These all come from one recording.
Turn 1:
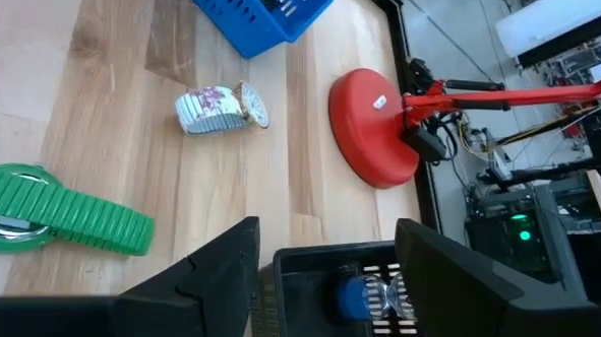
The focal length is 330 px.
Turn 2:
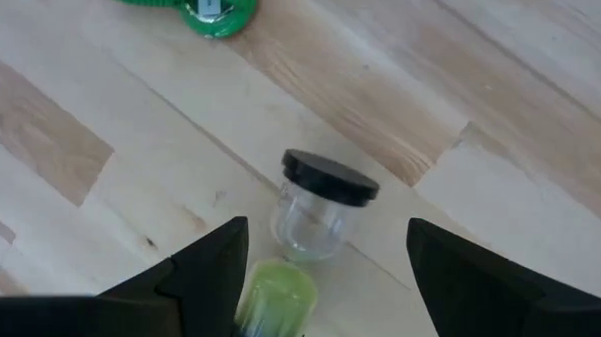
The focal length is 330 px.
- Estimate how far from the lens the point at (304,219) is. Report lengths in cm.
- around 15 cm
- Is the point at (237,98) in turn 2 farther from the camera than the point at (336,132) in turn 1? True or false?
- false
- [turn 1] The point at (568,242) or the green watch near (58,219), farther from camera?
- the point at (568,242)
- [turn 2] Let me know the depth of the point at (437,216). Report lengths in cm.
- around 17 cm
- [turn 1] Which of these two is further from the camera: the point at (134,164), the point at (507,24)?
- the point at (507,24)
